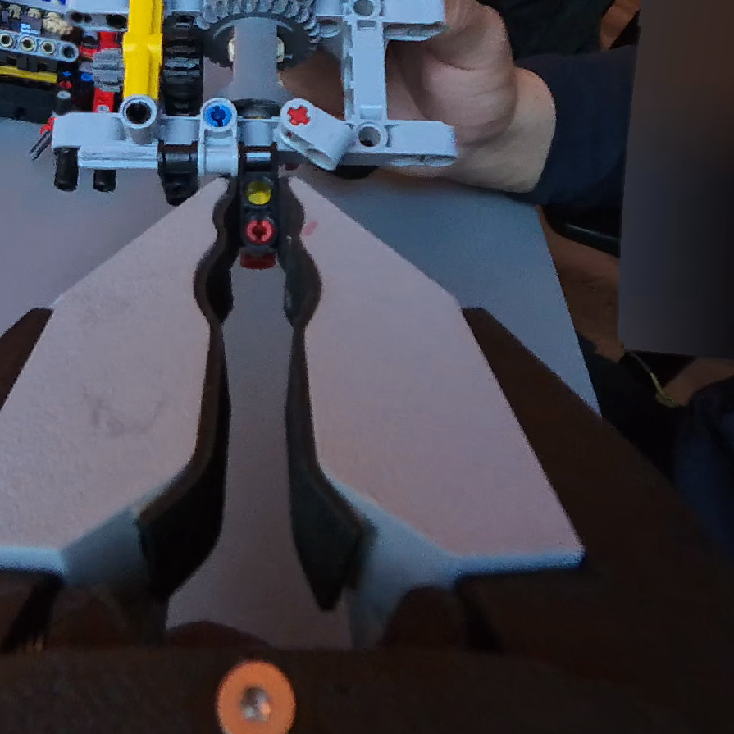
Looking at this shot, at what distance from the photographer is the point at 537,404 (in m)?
0.09

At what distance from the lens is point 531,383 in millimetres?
89

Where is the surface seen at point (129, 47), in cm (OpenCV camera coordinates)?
(-4.7, -6.5, 11.8)

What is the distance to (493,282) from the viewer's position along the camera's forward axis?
330 millimetres

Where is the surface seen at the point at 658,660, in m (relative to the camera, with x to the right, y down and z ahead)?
(0.024, 0.023, 0.067)

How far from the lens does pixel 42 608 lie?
2.44 inches

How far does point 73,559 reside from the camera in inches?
2.54

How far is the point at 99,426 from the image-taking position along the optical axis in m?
0.07

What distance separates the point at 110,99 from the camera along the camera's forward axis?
0.779 ft

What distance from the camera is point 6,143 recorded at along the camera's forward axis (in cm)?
23.5

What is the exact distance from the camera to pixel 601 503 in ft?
0.25
